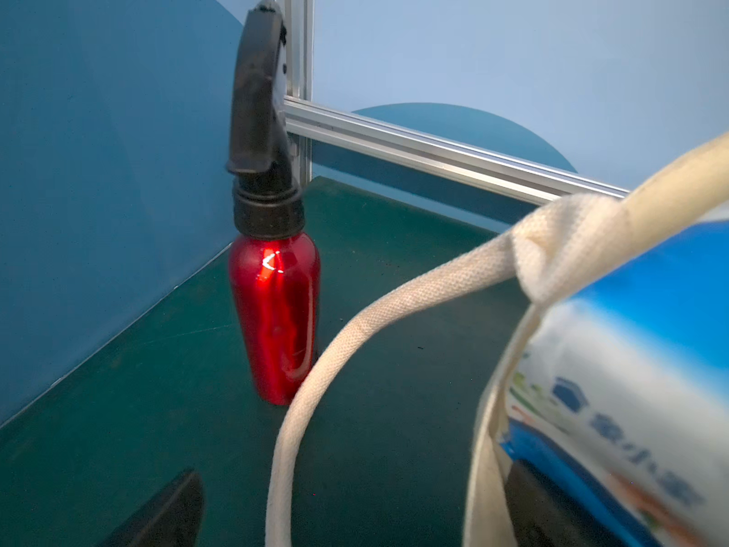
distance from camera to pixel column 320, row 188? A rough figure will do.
I'd estimate 15 in.
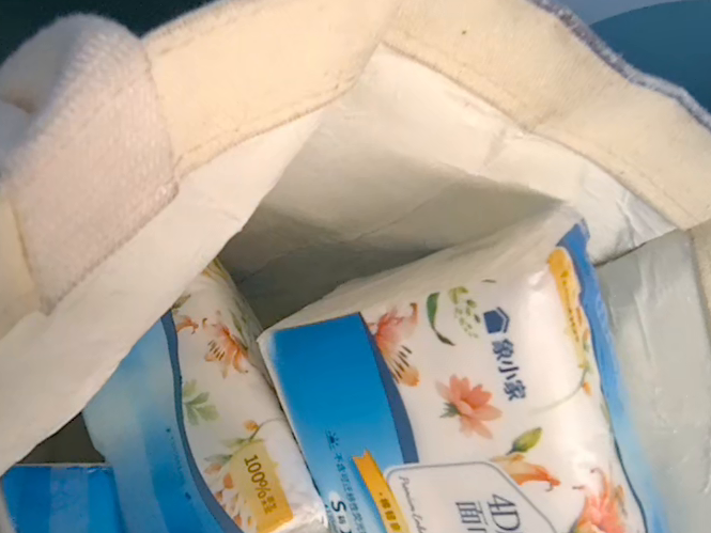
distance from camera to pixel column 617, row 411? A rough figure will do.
I'd estimate 9 in.
